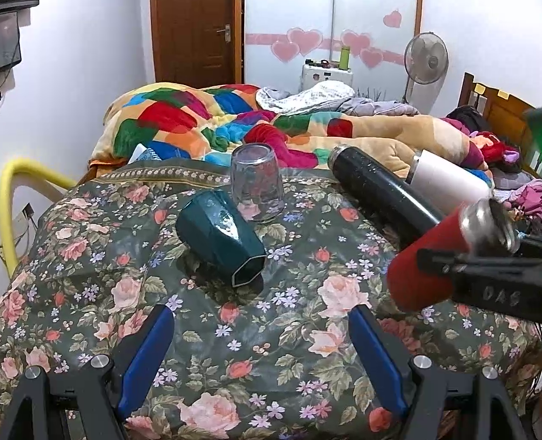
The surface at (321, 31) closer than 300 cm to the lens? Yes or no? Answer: yes
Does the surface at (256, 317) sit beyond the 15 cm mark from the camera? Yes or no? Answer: yes
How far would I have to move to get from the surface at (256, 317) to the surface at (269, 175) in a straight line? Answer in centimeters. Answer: roughly 16.9 cm
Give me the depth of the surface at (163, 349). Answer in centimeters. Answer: Close to 9.3 cm.
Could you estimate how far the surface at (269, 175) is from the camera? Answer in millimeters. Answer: The camera is 318 mm from the surface at (269, 175).
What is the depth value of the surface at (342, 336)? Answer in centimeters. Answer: Roughly 22.0 cm from the viewpoint.
